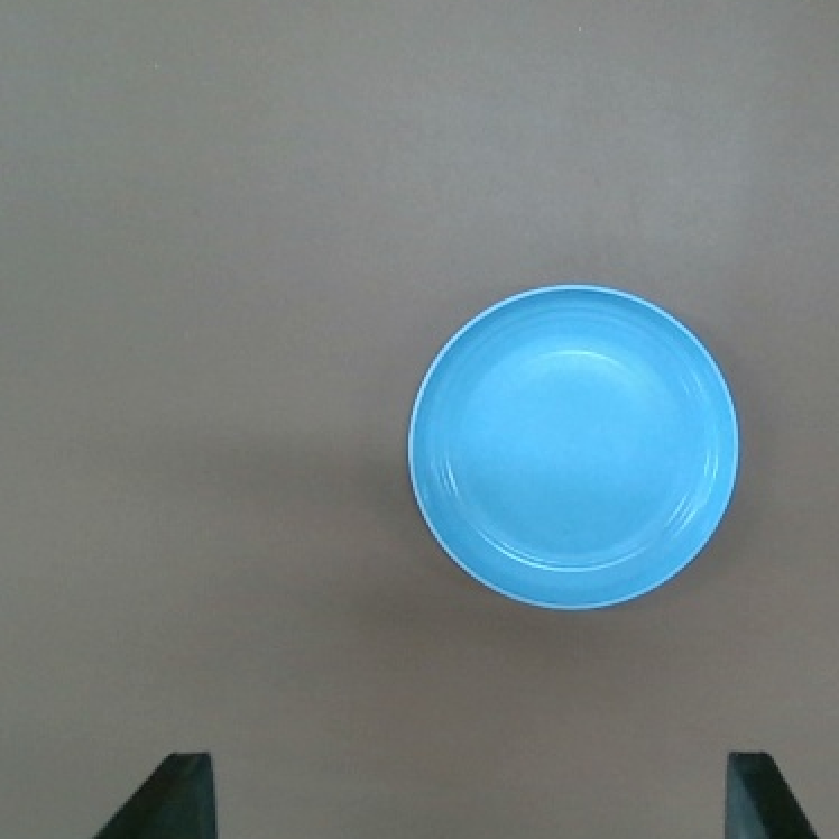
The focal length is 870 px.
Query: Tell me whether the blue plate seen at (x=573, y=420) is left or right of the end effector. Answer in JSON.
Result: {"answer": "right"}
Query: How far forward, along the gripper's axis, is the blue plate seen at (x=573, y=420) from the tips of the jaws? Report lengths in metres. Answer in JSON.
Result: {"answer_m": 0.376}
